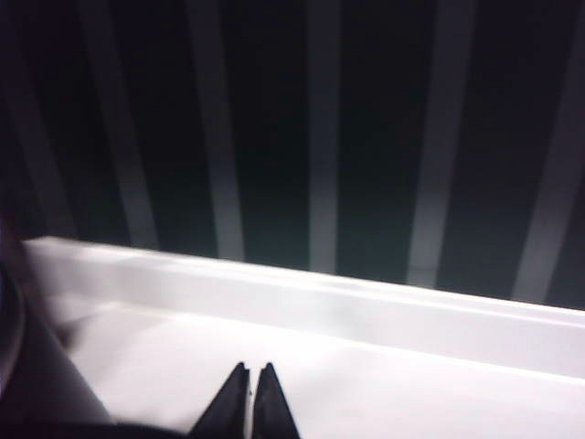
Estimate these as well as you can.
From where the picture was taken, the spot at (x=315, y=16) is about 24.8 cm away.
From the look of it, the spot at (x=481, y=381) is 32.0 cm from the camera.
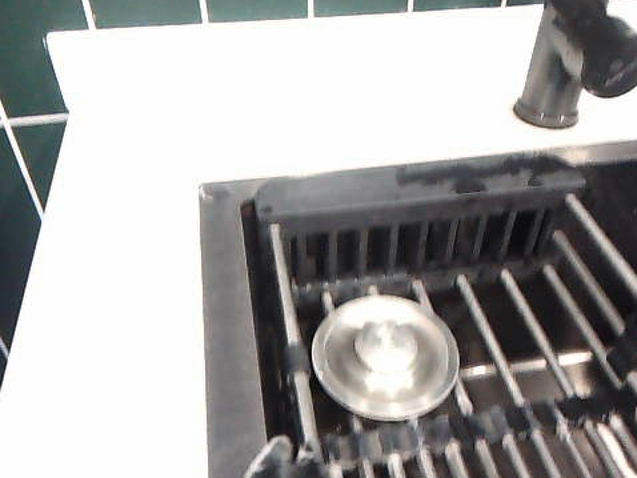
From where the picture was taken, the spot at (x=113, y=414) is about 26.3 cm away.
From the look of it, the spot at (x=455, y=67) is 48.1 cm from the camera.
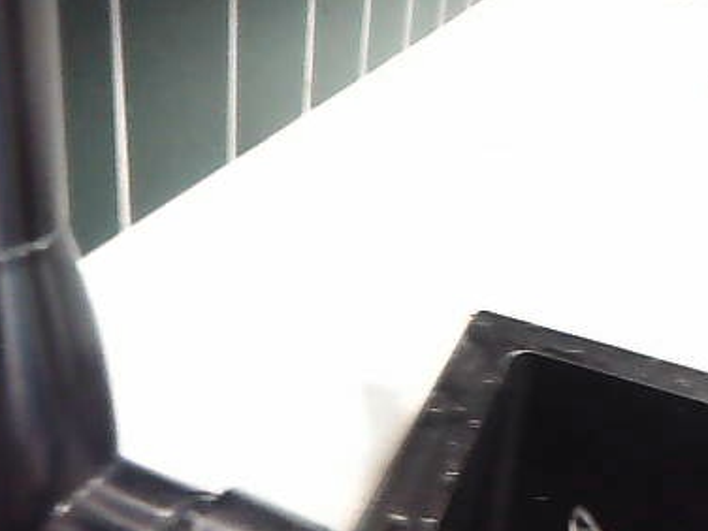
From where the picture was taken, the spot at (x=471, y=121) is about 65.1 cm away.
From the look of it, the spot at (x=492, y=238) is 48.8 cm from the camera.
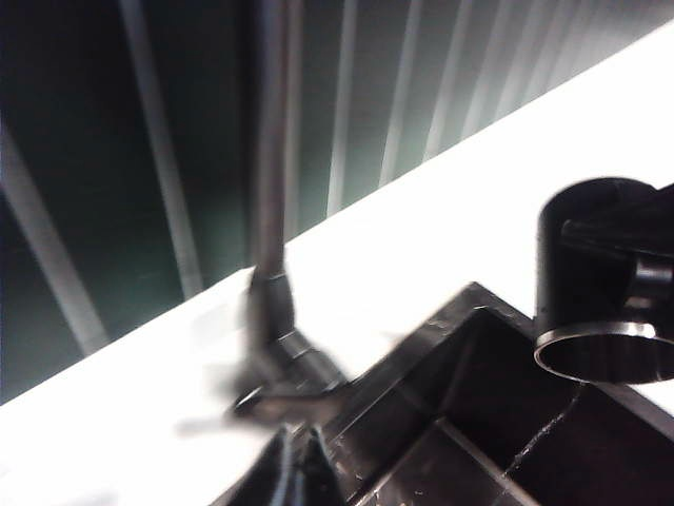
From where the picture was taken, the spot at (x=192, y=96) is about 27.6 cm away.
From the look of it, the spot at (x=117, y=267) is 30.8 cm from the camera.
